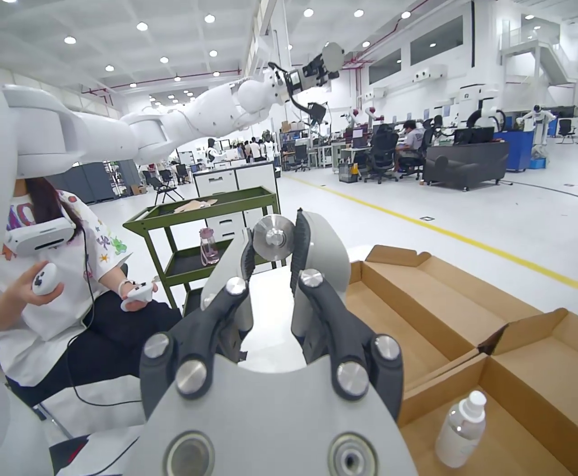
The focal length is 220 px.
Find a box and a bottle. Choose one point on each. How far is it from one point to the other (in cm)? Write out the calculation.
Box: at (442, 314), depth ≈ 38.4 cm
Bottle: at (464, 425), depth ≈ 19.9 cm
Difference across the image ≈ 11.9 cm
Depth difference = 38.4 - 19.9 = 18.5 cm
Straight-line distance = sqrt(difference across the image^2 + depth difference^2) = sqrt(11.9^2 + 18.5^2) = 22.0 cm
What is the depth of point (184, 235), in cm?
306.7
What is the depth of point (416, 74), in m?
5.02
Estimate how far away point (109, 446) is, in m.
0.53
